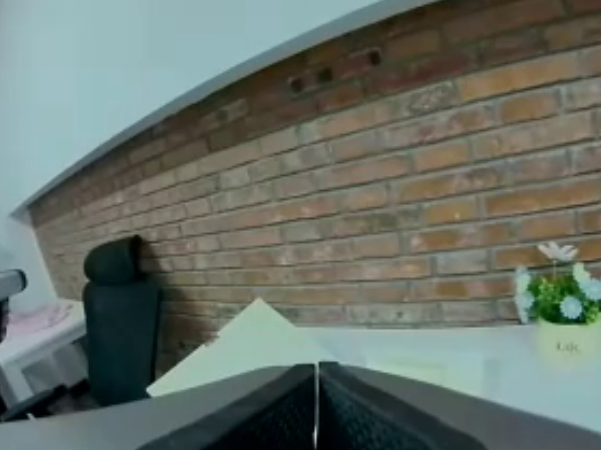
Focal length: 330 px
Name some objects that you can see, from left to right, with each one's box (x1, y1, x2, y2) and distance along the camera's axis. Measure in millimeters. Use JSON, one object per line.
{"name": "black office chair", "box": [2, 235, 162, 422], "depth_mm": 1103}
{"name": "white paper sheet", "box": [149, 299, 336, 396], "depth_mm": 654}

